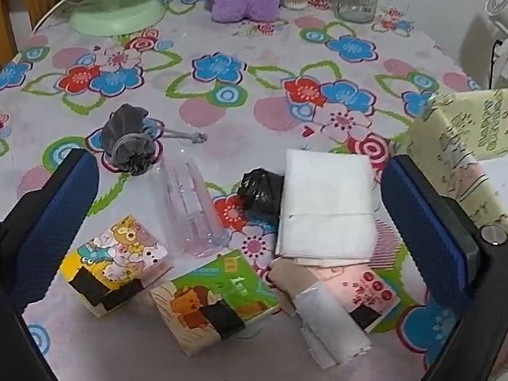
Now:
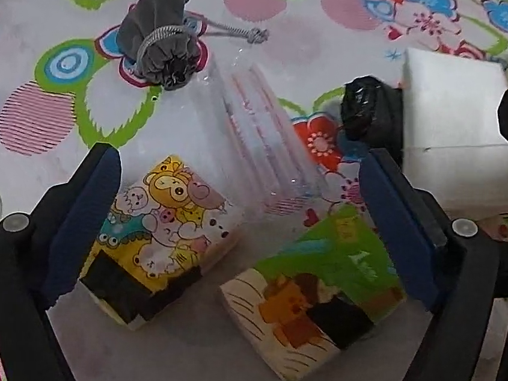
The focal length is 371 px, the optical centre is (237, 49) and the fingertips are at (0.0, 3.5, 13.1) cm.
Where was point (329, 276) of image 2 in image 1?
[216, 289]
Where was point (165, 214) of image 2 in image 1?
[121, 248]
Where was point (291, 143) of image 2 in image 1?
[206, 212]
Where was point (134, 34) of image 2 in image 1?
[110, 137]
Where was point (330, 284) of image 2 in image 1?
[216, 294]
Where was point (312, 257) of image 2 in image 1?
[206, 278]
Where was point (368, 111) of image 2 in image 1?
[254, 191]
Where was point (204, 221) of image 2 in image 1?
[144, 252]
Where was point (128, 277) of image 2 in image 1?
[96, 281]
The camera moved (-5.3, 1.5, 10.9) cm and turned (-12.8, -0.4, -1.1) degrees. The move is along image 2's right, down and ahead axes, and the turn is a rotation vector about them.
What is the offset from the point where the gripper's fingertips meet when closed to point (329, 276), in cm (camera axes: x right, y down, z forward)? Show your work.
Match in image 1: (216, 289)
Lens distortion: too large to triangulate
Depth by eye: about 12.8 cm
Right of the camera: about 3.8 cm
Down from the camera: about 9.3 cm
Offset = (right, down, depth) - fingertips = (3.8, 9.3, 12.8) - (0.0, 3.5, 13.1) = (3.8, 5.8, -0.3) cm
Between the fingers? no
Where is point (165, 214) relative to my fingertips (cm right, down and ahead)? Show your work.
Match in image 1: (121, 248)
Lens distortion: too large to triangulate
Depth by eye: about 14.8 cm
Right of the camera: about -3.2 cm
Down from the camera: about 7.2 cm
Offset = (right, down, depth) - fingertips = (-3.2, 7.2, 14.8) - (0.0, 3.5, 13.1) = (-3.2, 3.7, 1.7) cm
Between the fingers? no
